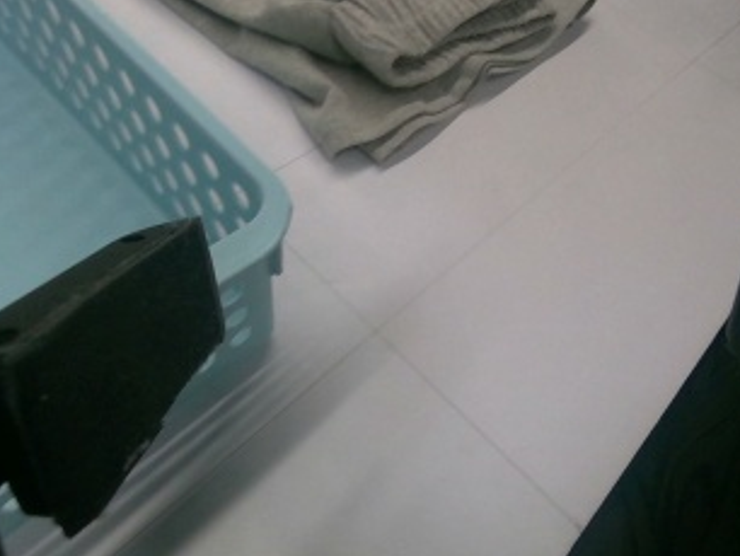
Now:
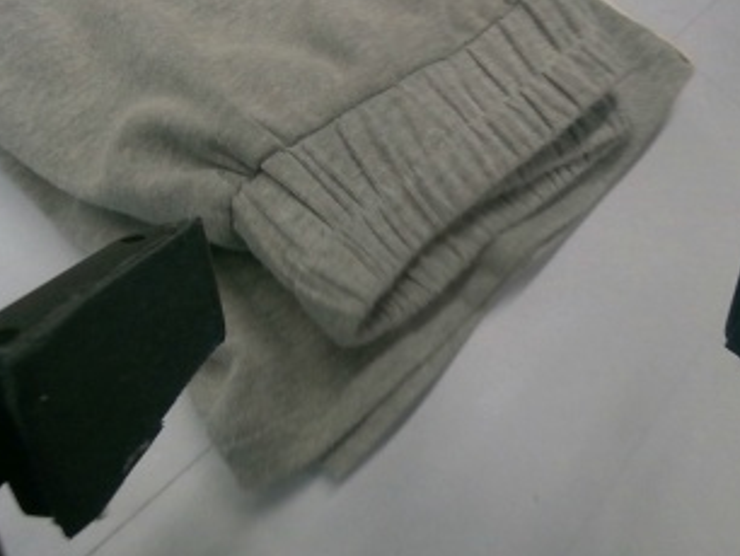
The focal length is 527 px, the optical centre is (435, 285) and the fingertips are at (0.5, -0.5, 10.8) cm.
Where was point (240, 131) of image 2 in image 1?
out of view
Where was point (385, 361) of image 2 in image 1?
[408, 107]
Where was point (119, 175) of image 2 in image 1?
[273, 2]
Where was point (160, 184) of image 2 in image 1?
[295, 4]
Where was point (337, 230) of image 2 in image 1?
[384, 24]
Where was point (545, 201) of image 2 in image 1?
[498, 46]
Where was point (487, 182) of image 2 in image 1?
[461, 17]
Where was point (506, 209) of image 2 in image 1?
[473, 43]
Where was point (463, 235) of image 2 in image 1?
[449, 51]
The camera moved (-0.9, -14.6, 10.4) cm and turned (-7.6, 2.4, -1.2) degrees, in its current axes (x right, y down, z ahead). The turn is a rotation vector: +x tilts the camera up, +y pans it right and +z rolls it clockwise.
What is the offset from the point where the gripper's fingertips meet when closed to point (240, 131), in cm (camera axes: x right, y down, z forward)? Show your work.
Same point in image 1: out of view, so can't triangulate
Estimated depth ≈ 12.8 cm
Right of the camera = (x - centre x) · depth / focal length = (240 - 435) · 12.8 / 527 = -4.7 cm
Down from the camera = (y - centre y) · depth / focal length = (131 - 285) · 12.8 / 527 = -3.7 cm
Offset = (right, down, depth) - fingertips = (-4.7, -3.7, 12.8) - (0.5, -0.5, 10.8) = (-5.2, -3.2, 2.0) cm
If I closed now, would that point be between the fingertips? no
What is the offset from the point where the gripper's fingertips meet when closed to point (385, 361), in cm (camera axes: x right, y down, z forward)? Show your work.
Same point in image 1: (408, 107)
Lens distortion: small
With the camera's turn undone = (408, 107) rotated by (7.6, -2.4, 1.2) degrees = (388, 23)
Shift in y = 23 - 361 = -338 px
Pixels from centre = 23 - 285 = -262 px
Depth = (focal length · move down - pixels from centre · move ahead) / shift = (527 · (-14.6) - (-262) · 10.4) / (-338) = (-7694.2 - (-2724.8)) / (-338) = -4969.4 / (-338) = 14.7 cm
Right of the camera = (x - centre x) · depth / focal length = (385 - 435) · 14.7 / 527 = -1.4 cm
Down from the camera = (y - centre y) · depth / focal length = (361 - 285) · 14.7 / 527 = 2.1 cm
Offset = (right, down, depth) - fingertips = (-1.4, 2.1, 14.7) - (0.5, -0.5, 10.8) = (-1.9, 2.6, 3.9) cm
If I closed now, would that point be between the fingertips? no
